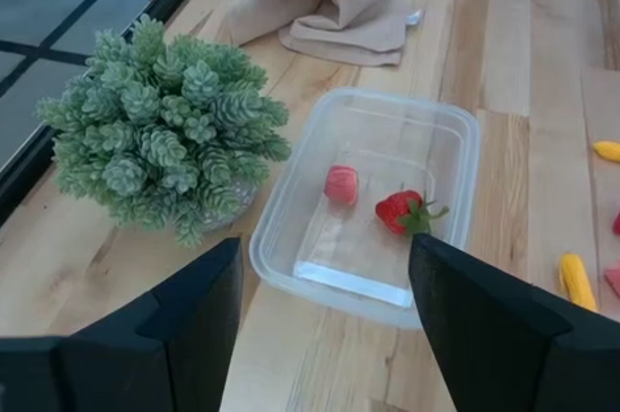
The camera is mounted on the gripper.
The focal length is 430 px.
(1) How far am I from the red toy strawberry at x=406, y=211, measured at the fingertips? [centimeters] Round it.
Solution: 20 centimeters
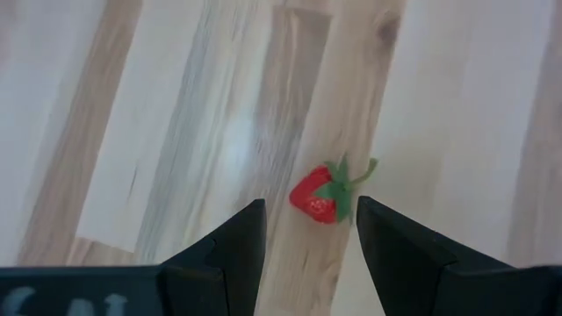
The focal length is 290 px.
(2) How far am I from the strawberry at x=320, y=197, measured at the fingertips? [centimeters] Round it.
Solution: 6 centimeters
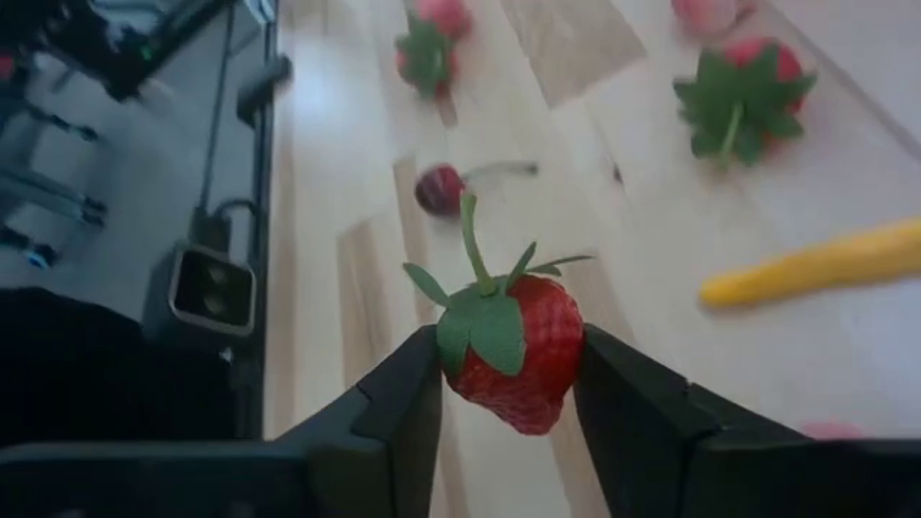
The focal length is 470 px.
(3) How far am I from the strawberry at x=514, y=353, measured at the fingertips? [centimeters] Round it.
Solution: 2 centimeters
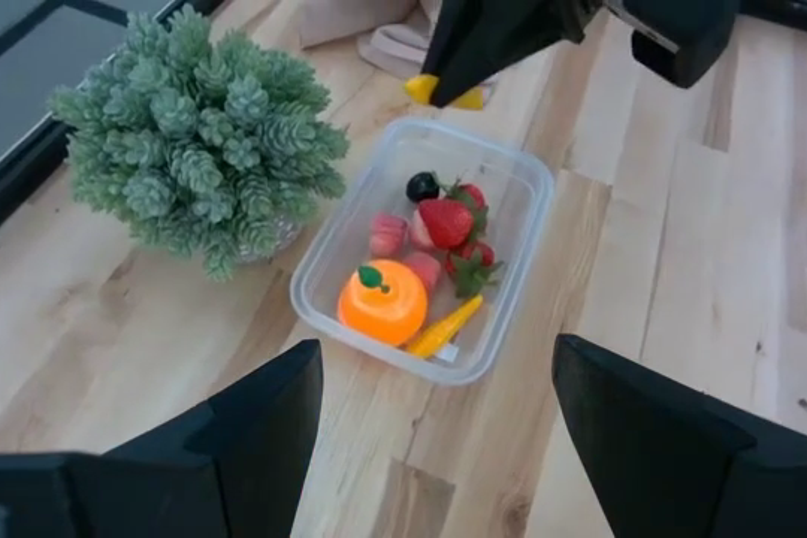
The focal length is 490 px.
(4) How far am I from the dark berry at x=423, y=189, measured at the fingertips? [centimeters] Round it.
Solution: 26 centimeters
